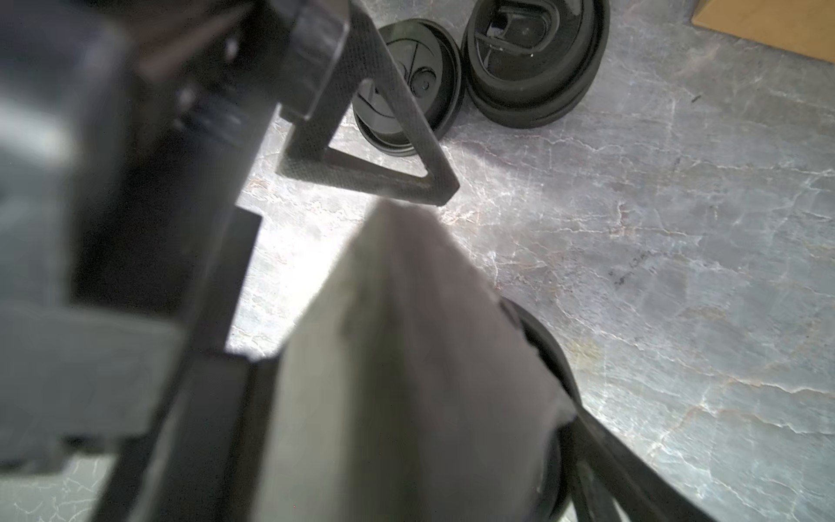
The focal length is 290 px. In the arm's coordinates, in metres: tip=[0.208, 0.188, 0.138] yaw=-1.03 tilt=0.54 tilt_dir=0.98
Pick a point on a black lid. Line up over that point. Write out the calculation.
Black lid: pixel (535, 44)
Going straight down, the gripper lands at: (461, 327)
Error right in the image ≈ 0.048 m
Error up in the image ≈ 0.168 m
Image right, in the arm's axes = (cos(yaw), sin(yaw)) = (cos(-1.03), sin(-1.03)) = (0.515, -0.857)
Image up, in the arm's axes = (-sin(yaw), cos(yaw)) = (0.857, 0.515)
Move = error right × image right + error up × image up = 0.048 × (0.515, -0.857) + 0.168 × (0.857, 0.515) = (0.169, 0.045) m
Goal = tip + move = (0.208, 0.188) + (0.169, 0.045) = (0.377, 0.233) m
Length of the move = √(0.169² + 0.045²) = 0.175 m
Already lined up (within 0.02 m)? 0.175 ≥ 0.02, so no
